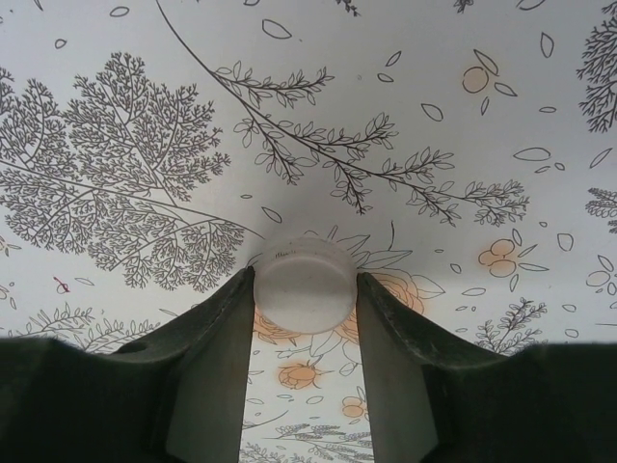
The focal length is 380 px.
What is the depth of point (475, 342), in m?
0.17
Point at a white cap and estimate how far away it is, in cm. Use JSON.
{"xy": [305, 275], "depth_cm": 13.7}
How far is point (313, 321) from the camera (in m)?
0.15
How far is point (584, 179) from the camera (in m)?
0.12
